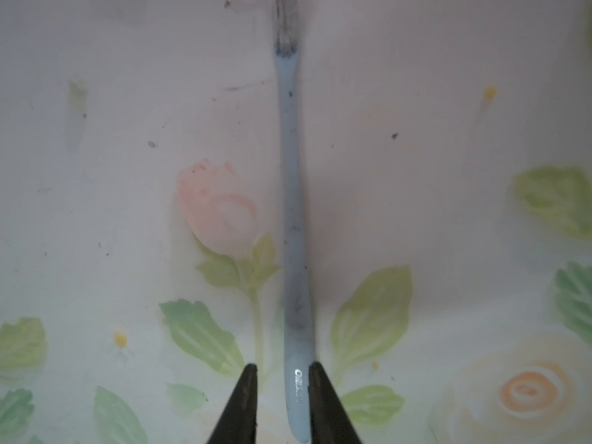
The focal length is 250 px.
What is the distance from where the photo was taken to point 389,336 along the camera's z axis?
0.12 meters

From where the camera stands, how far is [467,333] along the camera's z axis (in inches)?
4.67

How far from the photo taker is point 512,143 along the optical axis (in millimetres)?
106

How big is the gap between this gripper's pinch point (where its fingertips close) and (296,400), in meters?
0.05

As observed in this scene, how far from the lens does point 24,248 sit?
12.3cm

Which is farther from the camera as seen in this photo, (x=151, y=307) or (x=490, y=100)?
(x=151, y=307)

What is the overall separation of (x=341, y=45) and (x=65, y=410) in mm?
236

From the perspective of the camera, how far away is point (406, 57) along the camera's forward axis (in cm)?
10.3

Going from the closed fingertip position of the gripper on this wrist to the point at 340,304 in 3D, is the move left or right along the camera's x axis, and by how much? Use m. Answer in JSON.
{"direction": "right", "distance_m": 0.026}

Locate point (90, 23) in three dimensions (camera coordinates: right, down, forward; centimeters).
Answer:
(-8.9, -8.0, 10.6)

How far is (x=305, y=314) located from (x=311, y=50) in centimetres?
10.8

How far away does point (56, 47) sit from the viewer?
108 millimetres

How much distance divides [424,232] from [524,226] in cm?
4.0

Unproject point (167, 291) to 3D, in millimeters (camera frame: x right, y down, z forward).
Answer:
(-66, 33, 123)

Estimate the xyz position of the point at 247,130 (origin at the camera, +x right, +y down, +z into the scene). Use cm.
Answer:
(-2.2, -3.7, 10.9)

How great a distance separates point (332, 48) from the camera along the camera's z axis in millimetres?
104

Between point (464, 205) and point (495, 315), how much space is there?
50 mm

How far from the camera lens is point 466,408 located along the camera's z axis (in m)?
0.12

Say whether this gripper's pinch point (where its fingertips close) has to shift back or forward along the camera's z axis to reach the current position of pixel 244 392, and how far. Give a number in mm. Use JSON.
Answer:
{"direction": "back", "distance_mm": 18}

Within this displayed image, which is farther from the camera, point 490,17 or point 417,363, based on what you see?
point 417,363

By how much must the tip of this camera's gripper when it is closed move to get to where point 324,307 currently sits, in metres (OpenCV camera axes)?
(0.018, -0.016, 0.027)

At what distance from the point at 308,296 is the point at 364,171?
59 millimetres

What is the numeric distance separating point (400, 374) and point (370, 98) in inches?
4.74

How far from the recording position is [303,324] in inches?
4.76
